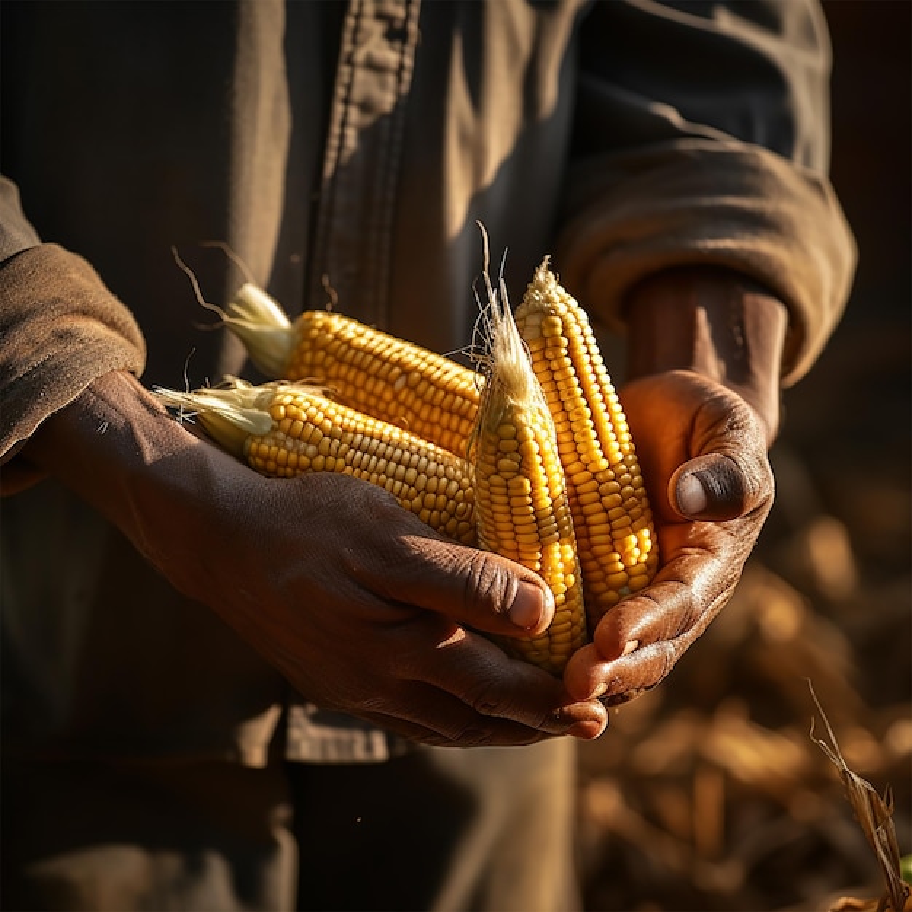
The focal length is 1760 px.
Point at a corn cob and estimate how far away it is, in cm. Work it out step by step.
Location: (526, 490)
Edge pixels: (485, 274), (558, 673)
Size in pixels = √((558 − 485)² + (673 − 274)²) = 406 px
Real size ≈ 14.8 cm
Depth = focal length × real size / size in pixels = 1760 × 14.8 / 406 = 64.2 cm
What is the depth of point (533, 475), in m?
0.636
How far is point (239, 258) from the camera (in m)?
0.768
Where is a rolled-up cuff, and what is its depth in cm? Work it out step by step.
Location: (710, 230)
Edge pixels: (570, 207), (855, 260)
Size in pixels = √((855 − 570)² + (260 − 207)²) = 290 px
Real size ≈ 13.2 cm
Depth = focal length × real size / size in pixels = 1760 × 13.2 / 290 = 80.1 cm
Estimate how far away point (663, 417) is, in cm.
71.3
